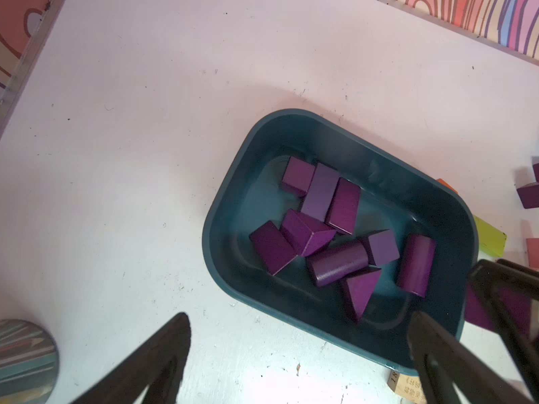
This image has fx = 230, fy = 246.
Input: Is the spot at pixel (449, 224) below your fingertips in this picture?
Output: No.
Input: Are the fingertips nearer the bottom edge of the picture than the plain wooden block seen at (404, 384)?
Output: No.
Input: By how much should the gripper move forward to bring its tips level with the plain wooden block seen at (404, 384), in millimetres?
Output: Roughly 65 millimetres ahead of the tips.
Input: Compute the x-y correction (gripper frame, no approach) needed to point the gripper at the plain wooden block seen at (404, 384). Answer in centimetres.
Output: Move the gripper 11.0 centimetres to the right and 18.2 centimetres down.
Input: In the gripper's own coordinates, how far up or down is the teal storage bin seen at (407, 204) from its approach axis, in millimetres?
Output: The up/down offset of the teal storage bin seen at (407, 204) from the tool axis, in gripper coordinates, is 41 millimetres down.
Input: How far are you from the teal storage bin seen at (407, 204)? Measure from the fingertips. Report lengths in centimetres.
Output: Estimated at 22.4 centimetres.
